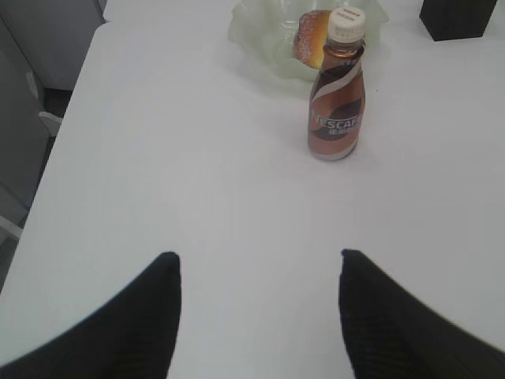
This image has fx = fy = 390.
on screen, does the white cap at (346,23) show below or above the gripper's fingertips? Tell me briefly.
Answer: In the picture, the white cap at (346,23) is above the gripper's fingertips.
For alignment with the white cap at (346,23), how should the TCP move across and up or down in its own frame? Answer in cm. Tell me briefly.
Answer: Shift 7.5 cm right and 7.5 cm up.
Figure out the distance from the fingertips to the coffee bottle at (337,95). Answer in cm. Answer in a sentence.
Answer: The separation between the fingertips and the coffee bottle at (337,95) measures 29.1 cm.
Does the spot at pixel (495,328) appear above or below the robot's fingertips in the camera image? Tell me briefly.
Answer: The spot at pixel (495,328) appears below the robot's fingertips in the camera image.
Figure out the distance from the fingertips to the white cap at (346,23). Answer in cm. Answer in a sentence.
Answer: The separation between the fingertips and the white cap at (346,23) measures 27.9 cm.
